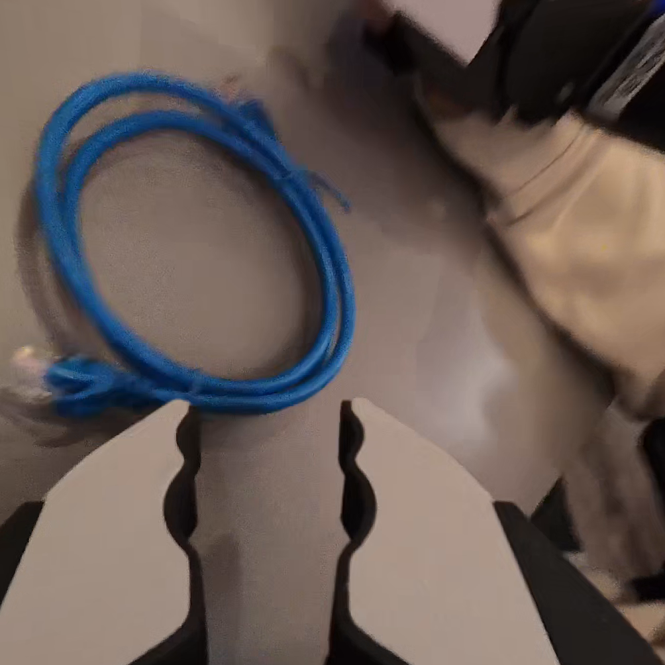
<question>what's the gap in depth from point <128, 663> to point <658, 387>
Answer in a sentence.</question>
<answer>In this image, point <658, 387> is behind point <128, 663> by roughly 36.0cm.</answer>
<question>Please tell me whether point <180, 99> or point <291, 581> is farther from the camera. Answer in a sentence.</question>
<answer>Comparing how far point <180, 99> and point <291, 581> are from the camera, the farther is point <180, 99>.</answer>
<question>50cm — is point <279, 104> closer than that to the camera? Yes or no?</question>
<answer>Yes.</answer>
<question>I wonder if point <215, 526> is further away from the camera than point <332, 521>. Yes or no?</question>
<answer>No.</answer>
<question>How far is point <279, 104> from point <180, 99>? Answer in a sentence.</question>
<answer>distance from point <279, 104> to point <180, 99> is roughly 5.8cm</answer>
